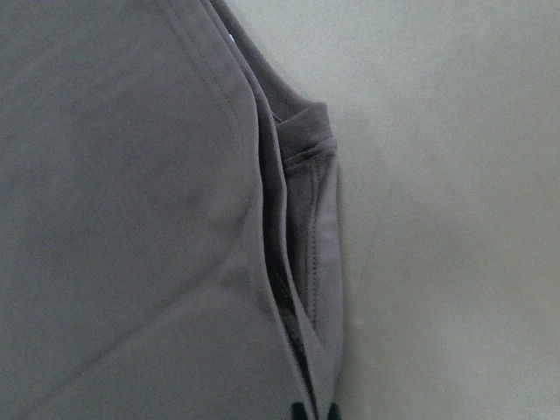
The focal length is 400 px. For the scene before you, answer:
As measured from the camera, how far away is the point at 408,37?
0.201 metres

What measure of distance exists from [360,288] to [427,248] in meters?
0.038

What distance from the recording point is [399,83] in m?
0.201

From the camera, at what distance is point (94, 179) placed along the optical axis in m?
0.219

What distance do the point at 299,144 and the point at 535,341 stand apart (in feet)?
0.477

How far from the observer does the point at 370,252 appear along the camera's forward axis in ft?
0.657

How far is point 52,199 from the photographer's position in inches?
8.77

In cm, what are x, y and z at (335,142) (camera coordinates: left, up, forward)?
(-2.7, 3.4, 20.4)

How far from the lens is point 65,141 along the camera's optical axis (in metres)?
0.221

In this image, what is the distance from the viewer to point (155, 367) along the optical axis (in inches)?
8.29

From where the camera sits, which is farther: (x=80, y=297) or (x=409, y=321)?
(x=80, y=297)

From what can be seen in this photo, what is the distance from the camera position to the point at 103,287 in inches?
8.60

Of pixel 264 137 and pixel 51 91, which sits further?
pixel 51 91

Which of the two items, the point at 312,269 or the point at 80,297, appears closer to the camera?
the point at 312,269

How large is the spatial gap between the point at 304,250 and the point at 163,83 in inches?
4.52

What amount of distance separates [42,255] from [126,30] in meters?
0.132

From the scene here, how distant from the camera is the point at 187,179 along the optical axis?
0.211m

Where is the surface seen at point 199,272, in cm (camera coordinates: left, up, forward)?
(4.2, -3.3, 21.0)

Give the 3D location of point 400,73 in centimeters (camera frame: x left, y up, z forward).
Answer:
(-5.9, 6.7, 20.1)

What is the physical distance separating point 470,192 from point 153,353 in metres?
0.179

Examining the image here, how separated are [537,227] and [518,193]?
0.018 m
